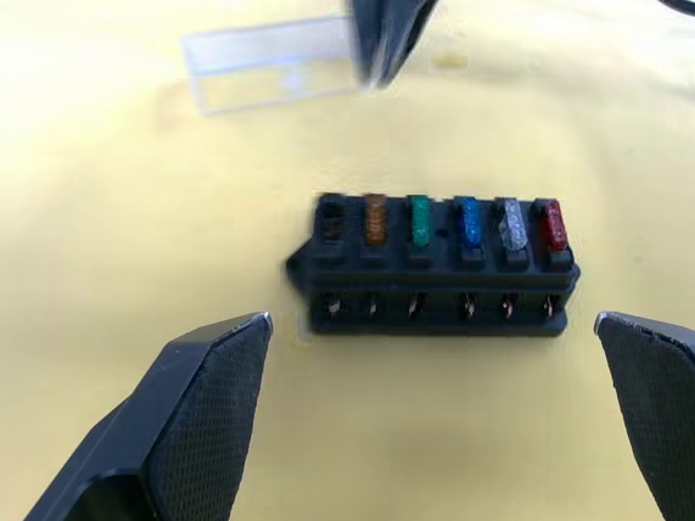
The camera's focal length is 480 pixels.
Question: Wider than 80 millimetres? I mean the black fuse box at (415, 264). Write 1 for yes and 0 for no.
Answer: 0

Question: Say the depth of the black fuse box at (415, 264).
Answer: 158 millimetres.

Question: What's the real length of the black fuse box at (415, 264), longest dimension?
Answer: 106 millimetres.

